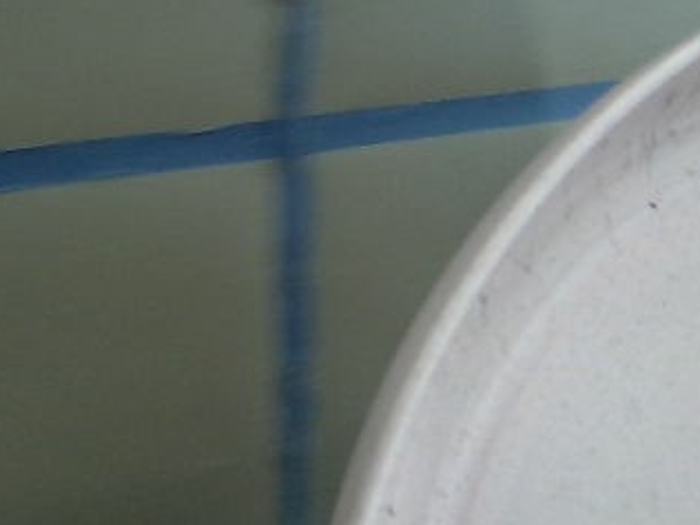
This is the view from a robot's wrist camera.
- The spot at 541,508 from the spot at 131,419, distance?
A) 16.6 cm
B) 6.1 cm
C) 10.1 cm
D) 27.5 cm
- C
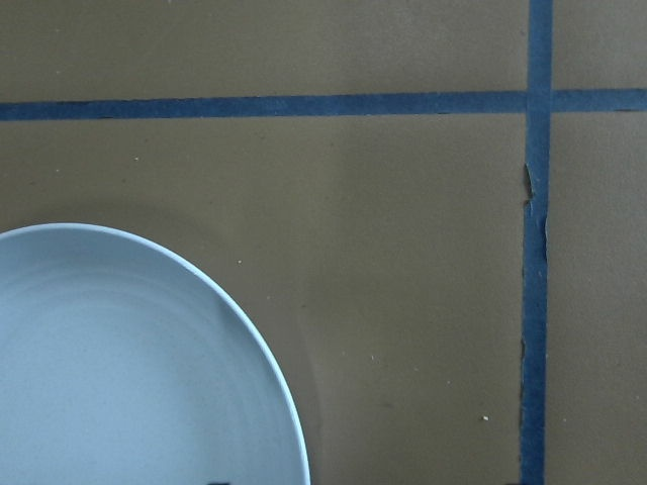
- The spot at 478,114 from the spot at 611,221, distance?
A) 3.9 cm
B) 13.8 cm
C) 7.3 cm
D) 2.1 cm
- C
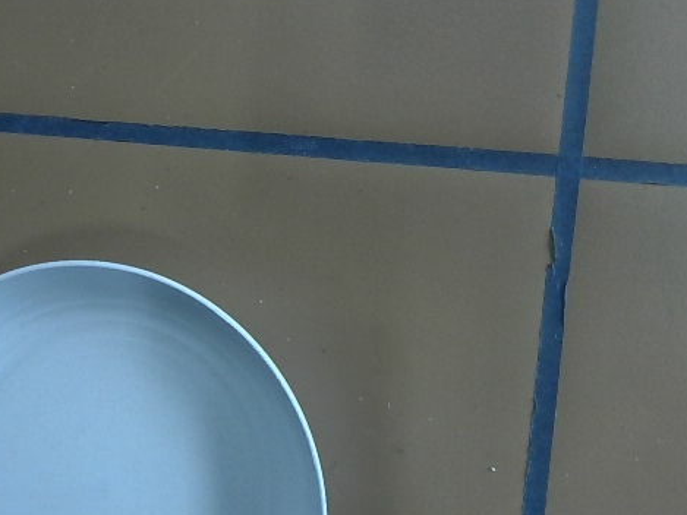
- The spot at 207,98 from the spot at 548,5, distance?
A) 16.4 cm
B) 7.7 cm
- A
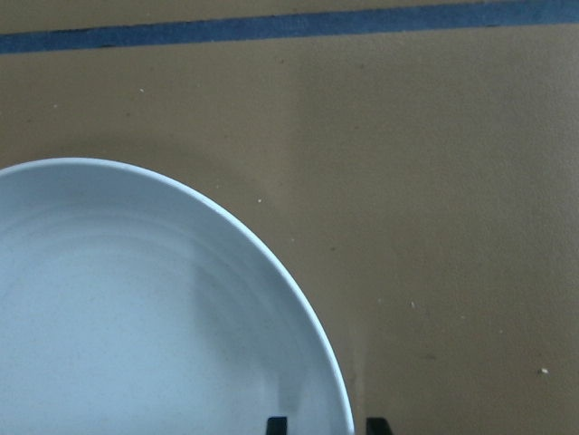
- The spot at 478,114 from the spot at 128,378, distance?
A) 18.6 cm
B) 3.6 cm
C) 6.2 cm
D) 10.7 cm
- A
